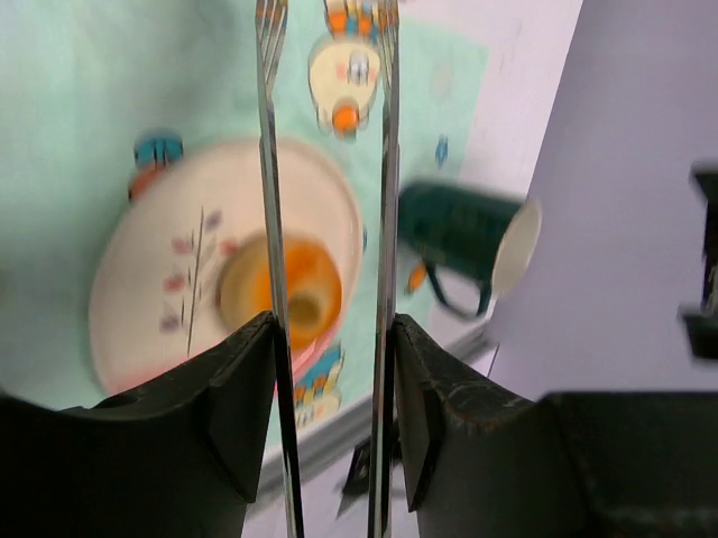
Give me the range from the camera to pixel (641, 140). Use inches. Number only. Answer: 23.5
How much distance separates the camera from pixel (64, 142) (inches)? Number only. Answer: 7.5
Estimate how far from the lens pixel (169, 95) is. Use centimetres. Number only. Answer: 21.8
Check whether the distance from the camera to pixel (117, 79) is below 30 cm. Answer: Yep
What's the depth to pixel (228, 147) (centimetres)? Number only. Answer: 24.9
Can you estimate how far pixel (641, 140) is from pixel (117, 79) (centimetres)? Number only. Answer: 65.0
